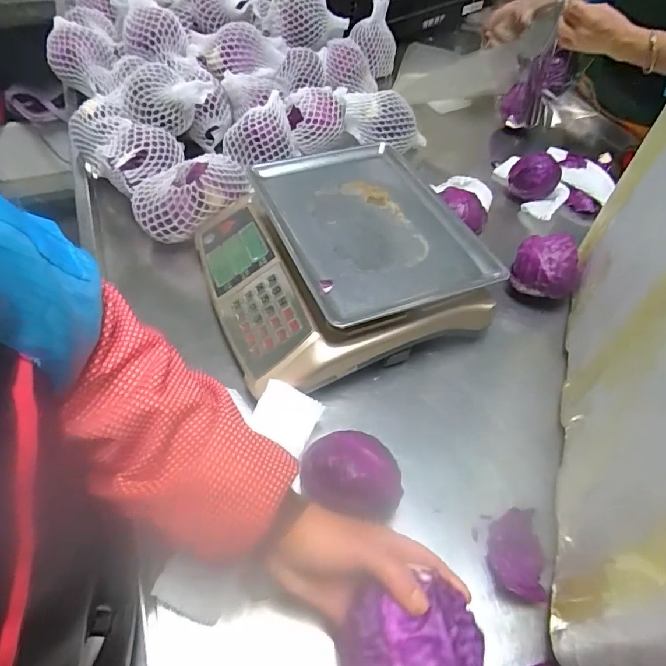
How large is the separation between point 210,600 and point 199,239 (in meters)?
0.488

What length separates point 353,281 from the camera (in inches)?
21.93

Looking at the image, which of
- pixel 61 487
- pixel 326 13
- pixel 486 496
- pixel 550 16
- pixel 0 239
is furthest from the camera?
pixel 326 13

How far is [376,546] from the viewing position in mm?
316

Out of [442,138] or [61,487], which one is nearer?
[61,487]

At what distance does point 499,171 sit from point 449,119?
0.744ft

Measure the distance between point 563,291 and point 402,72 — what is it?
69.8 cm

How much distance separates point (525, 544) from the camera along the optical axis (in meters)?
0.473

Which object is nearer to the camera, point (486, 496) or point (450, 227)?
point (486, 496)

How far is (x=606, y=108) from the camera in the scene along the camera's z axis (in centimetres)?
84.7

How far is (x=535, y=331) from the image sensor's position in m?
0.667

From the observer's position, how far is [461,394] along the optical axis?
60.1 centimetres

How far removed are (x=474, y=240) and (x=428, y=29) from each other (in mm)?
886

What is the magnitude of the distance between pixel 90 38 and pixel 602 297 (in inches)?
40.73

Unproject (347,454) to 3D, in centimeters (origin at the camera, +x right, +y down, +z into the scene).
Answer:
(1.4, 11.7, 43.8)

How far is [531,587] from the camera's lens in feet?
1.474

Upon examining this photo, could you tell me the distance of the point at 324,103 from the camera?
84.0cm

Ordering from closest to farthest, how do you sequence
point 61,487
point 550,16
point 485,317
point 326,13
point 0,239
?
point 0,239
point 61,487
point 485,317
point 550,16
point 326,13

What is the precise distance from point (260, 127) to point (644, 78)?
64.4 cm

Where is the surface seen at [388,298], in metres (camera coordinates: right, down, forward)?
(0.064, -0.040, 0.531)

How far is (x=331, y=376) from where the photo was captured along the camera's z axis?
54.6 cm

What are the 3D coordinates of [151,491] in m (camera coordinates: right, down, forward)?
(-0.128, 0.112, 0.324)

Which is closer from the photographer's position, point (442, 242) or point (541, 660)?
point (541, 660)
